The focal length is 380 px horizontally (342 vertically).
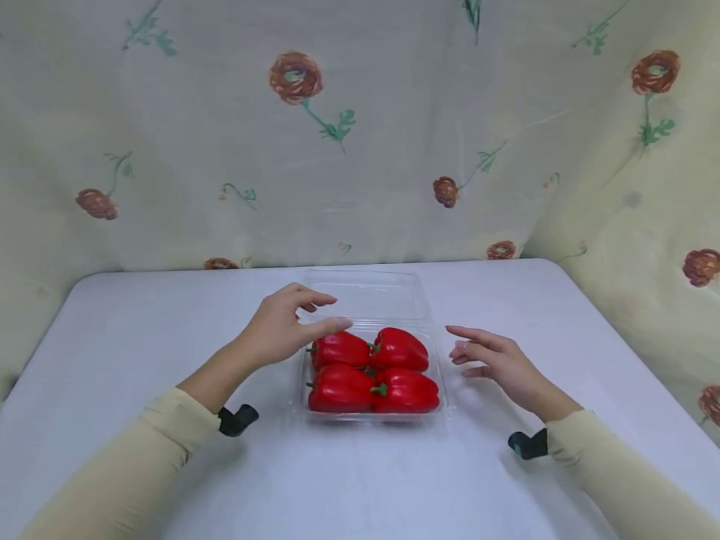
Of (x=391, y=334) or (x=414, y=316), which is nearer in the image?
(x=391, y=334)

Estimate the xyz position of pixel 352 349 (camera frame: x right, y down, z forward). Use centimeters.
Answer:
(-1.2, 13.1, 56.9)

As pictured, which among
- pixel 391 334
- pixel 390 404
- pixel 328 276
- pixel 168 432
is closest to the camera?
pixel 168 432

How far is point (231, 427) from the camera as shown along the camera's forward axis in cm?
41.9

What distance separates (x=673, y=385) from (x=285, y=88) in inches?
32.46

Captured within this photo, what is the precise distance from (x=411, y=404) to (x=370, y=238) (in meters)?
0.38

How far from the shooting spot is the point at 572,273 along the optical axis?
0.85m

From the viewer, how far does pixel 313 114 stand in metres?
0.56

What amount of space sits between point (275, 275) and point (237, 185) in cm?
20.6

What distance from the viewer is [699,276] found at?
0.61 m

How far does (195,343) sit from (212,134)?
1.228ft

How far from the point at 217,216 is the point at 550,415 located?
60.3 cm

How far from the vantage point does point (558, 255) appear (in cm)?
88.0

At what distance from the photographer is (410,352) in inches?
23.06

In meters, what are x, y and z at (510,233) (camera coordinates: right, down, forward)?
(0.314, -0.084, 0.811)

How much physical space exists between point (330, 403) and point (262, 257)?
38.0cm

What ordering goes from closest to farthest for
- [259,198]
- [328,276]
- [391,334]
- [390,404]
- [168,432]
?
1. [168,432]
2. [390,404]
3. [391,334]
4. [259,198]
5. [328,276]

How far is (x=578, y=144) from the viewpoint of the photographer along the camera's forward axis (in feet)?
2.25

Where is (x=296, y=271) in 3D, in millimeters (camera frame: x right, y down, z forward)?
(-125, 4, 747)

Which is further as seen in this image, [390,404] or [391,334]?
[391,334]

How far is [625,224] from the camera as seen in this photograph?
2.340 ft

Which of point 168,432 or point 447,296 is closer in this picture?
point 168,432

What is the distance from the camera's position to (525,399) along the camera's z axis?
19.18 inches
